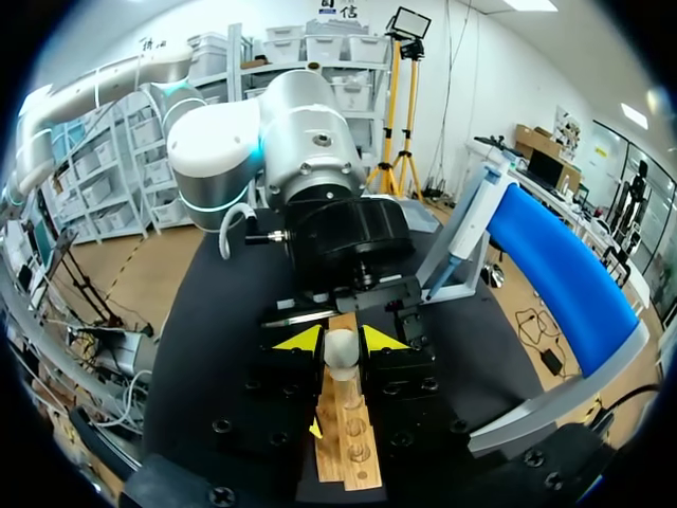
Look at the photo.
What's the spatial distance between the spot at pixel (496, 362) and the spot at pixel (449, 340)?
[1] 5.6 centimeters
[2] 10.6 centimeters
Answer:
2
i need the depth for the spot at pixel (449, 340)
[1] 65.2 centimeters
[2] 128.4 centimeters
[3] 16.8 centimeters
[4] 33.1 centimeters
Answer:
4
Does the spot at pixel (387, 124) fall at a range of less than 86 centimeters from the camera?
[1] No
[2] Yes
Answer:
1
I want to know how far the spot at pixel (531, 247) is from the camera.
[1] 8.8 centimeters
[2] 16.8 centimeters
Answer:
2
closer one? the spot at pixel (496, 362) / the spot at pixel (199, 118)
[1] the spot at pixel (199, 118)
[2] the spot at pixel (496, 362)
Answer:
1
What depth would a depth sensor at the camera report for the spot at pixel (483, 95)?
[1] 129.6 centimeters
[2] 182.8 centimeters
Answer:
2
How much distance separates the camera from the spot at pixel (177, 242)?
[1] 1204.9 centimeters
[2] 173.5 centimeters
[3] 631.5 centimeters
[4] 331.0 centimeters
Answer:
2
Say how far the spot at pixel (177, 242) is from the spot at pixel (531, 247).
[1] 340.7 centimeters
[2] 238.9 centimeters
Answer:
2
